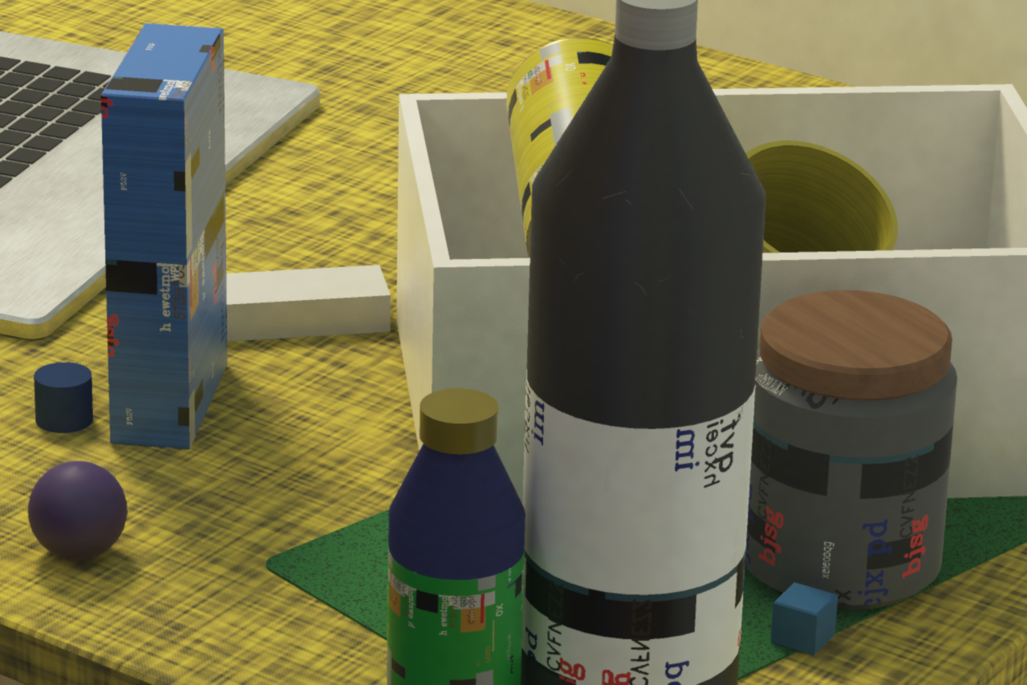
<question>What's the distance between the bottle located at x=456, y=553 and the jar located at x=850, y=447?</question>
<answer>0.21 m</answer>
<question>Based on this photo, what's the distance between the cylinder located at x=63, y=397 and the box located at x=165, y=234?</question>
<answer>0.10 m</answer>
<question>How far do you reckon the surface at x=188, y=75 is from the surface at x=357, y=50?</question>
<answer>0.52 m</answer>
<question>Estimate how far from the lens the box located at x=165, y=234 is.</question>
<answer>1.64 m</answer>
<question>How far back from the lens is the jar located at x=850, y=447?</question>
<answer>1.52 m</answer>
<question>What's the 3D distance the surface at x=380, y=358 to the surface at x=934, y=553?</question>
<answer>0.33 m</answer>
